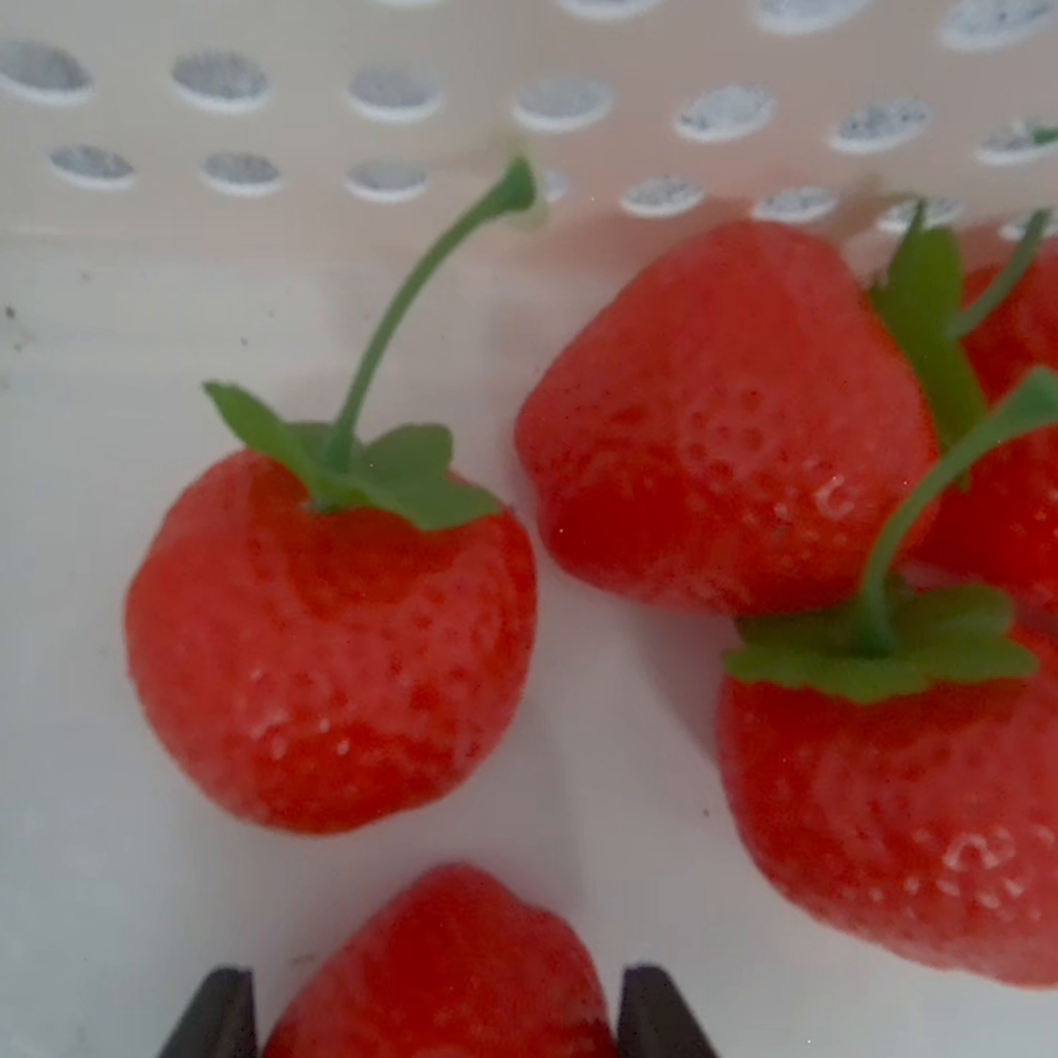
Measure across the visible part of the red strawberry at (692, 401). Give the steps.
True span ≈ 3.6 cm
Edge pixels: (623, 289), (819, 605)
Apparent span = sqrt((819 - 623)^2 + (605 - 289)^2) = 372 px
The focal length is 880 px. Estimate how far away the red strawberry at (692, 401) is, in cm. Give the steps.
Distance from the camera = focal length * true span / apparent span = 880 * 3.6 / 372 = 8.5 cm
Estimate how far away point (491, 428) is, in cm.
11.4
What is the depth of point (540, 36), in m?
0.068
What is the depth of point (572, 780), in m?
0.113
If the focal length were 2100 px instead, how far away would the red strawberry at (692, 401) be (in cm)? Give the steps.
Distance from the camera = focal length * true span / apparent span = 2100 * 3.6 / 372 = 20.3 cm
